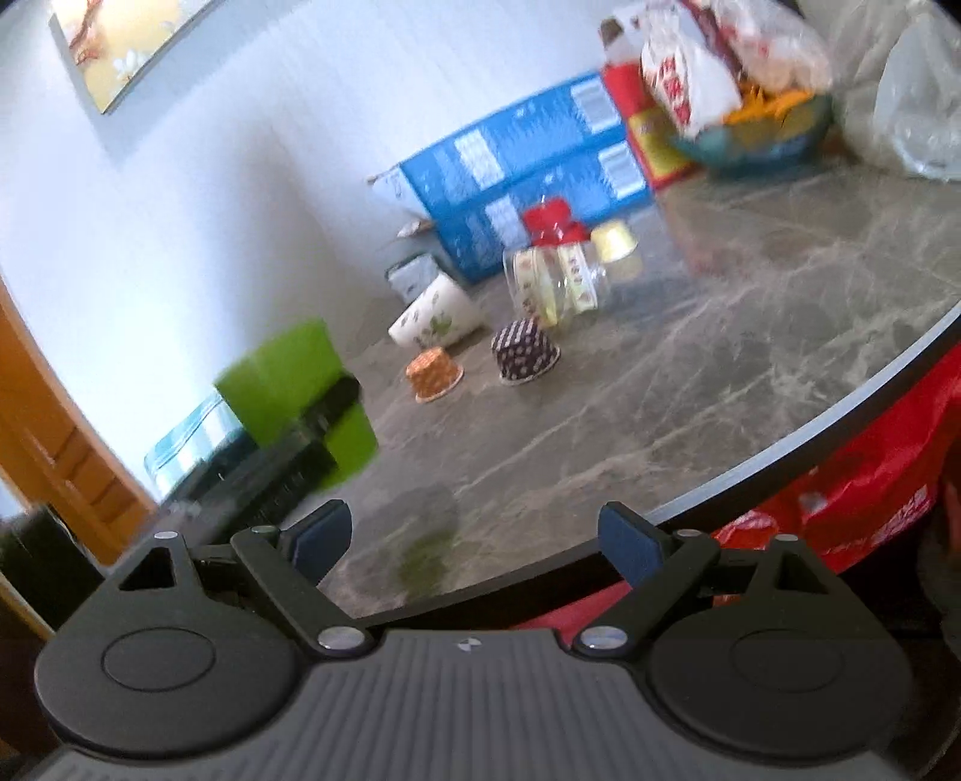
How wide does the hand have to open to take the dark dotted cupcake liner near (524, 352)? Reply in plain English.
Answer:
4.2 centimetres or so.
Which has the larger depth value, the red lid or the orange dotted cupcake liner near (433, 375)? Reply in plain English.
Answer:
My answer is the red lid.
Work out how far the dark dotted cupcake liner near (524, 352) is from the camera's viewpoint. Reply in plain English.
Answer:
That's 29.9 centimetres.
Compute the depth of the small yellow cup in camera coordinates. Reply in plain English.
Answer:
Somewhere near 40.4 centimetres.
Report the depth value at the grey marble table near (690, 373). Reply in plain English.
Answer:
The grey marble table sits about 21.7 centimetres away.
